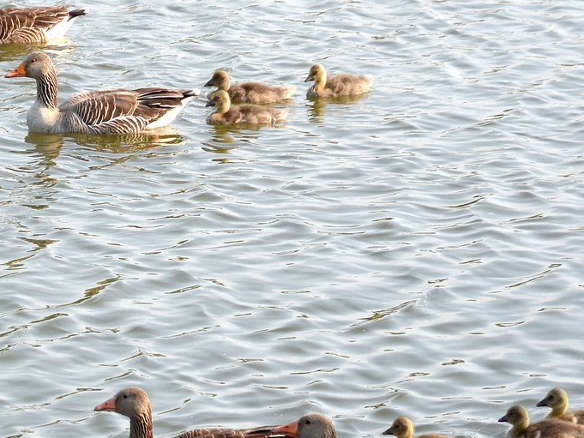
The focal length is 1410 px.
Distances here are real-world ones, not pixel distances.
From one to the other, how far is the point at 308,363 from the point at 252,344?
63cm

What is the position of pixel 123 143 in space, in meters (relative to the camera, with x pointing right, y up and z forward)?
(-2.19, 0.98, 18.26)

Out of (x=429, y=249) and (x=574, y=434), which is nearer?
(x=574, y=434)

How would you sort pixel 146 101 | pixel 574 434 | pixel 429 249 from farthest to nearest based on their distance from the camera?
1. pixel 146 101
2. pixel 429 249
3. pixel 574 434

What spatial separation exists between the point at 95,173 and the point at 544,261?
579 cm

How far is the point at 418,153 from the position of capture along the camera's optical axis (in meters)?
17.5

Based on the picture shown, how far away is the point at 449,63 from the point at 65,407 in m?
10.4

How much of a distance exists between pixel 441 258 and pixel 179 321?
121 inches

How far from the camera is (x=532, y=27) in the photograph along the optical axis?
2180cm

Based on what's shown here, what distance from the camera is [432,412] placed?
1182 centimetres

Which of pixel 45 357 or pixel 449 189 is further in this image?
pixel 449 189

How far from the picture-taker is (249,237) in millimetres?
15248

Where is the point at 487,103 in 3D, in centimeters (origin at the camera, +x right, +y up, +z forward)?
(264, 156, 1916)

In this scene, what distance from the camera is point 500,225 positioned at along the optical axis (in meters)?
15.6

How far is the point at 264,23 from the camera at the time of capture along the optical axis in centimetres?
2180

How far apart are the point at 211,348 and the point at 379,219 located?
3534mm

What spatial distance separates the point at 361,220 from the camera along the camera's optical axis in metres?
15.6

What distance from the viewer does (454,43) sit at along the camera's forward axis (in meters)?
21.2

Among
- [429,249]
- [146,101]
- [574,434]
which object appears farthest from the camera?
[146,101]

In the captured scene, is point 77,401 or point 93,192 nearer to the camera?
point 77,401

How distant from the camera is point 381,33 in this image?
21588 mm

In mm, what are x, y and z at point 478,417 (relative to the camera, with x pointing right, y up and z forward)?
(1574, -1668, 11829)

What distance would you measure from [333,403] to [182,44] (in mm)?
10022
